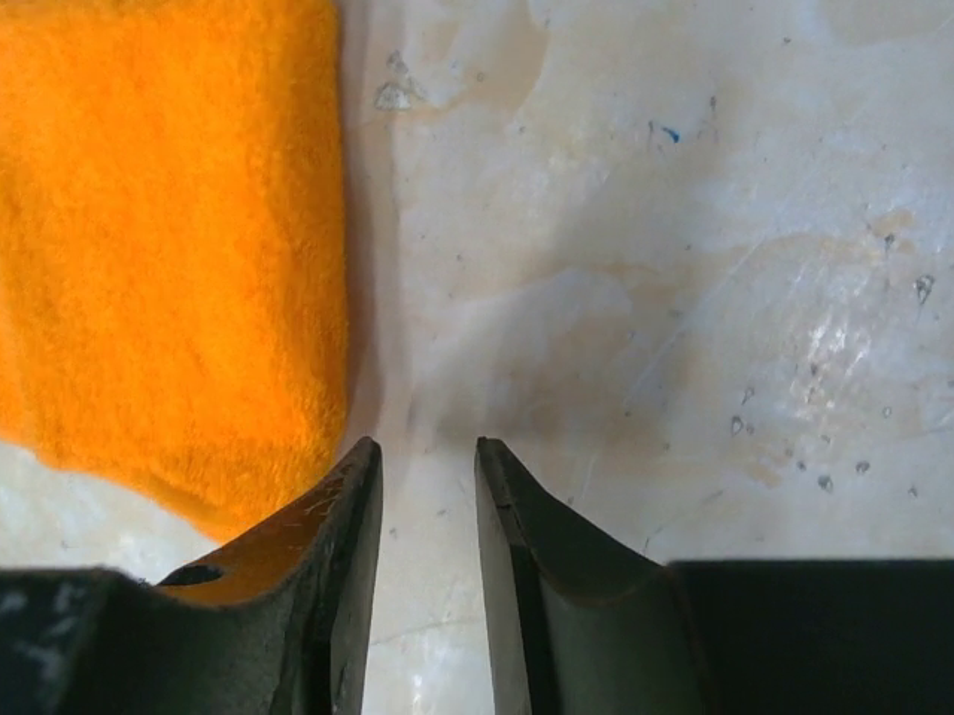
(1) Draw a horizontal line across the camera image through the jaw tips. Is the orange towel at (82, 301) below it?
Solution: No
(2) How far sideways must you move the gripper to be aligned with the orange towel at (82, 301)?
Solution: Left 9.2 centimetres
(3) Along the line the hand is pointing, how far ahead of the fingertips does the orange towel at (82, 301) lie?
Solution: 4.1 centimetres
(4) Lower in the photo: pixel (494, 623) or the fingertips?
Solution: Pixel (494, 623)
